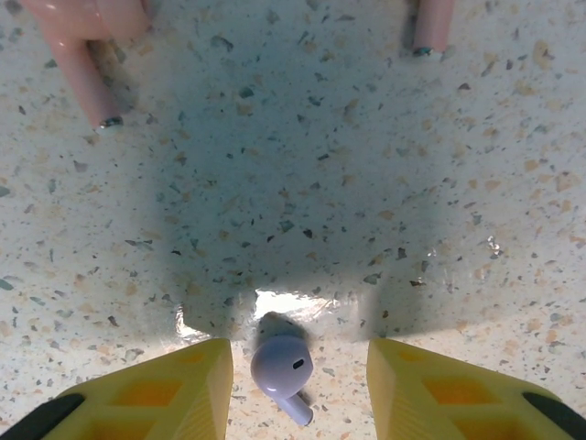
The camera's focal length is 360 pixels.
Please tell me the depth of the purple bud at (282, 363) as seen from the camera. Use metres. I'd say 0.092 m.
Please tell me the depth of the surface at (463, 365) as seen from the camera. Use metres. I'd say 0.074 m.
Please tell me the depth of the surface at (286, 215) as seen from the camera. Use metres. I'd say 0.087 m.
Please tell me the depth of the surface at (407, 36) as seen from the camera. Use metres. I'd say 0.073 m.
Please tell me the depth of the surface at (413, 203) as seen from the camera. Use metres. I'd say 0.085 m.
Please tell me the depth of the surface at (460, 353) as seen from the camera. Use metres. I'd say 0.101 m.
